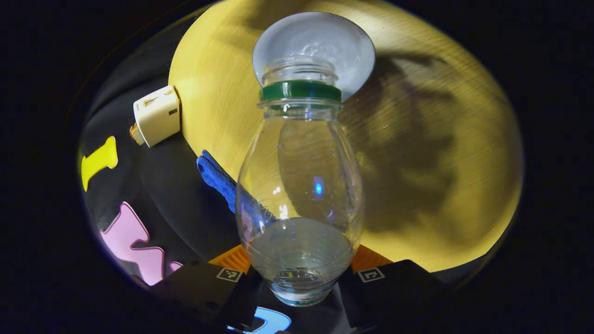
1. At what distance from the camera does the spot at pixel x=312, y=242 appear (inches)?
2.7 inches
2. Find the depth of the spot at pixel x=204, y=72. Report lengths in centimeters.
18.1 centimeters
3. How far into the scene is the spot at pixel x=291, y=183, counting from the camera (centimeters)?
6.8 centimeters
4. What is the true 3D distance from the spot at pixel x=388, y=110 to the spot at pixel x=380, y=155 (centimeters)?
5.7 centimeters
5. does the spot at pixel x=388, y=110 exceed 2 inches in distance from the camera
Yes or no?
yes
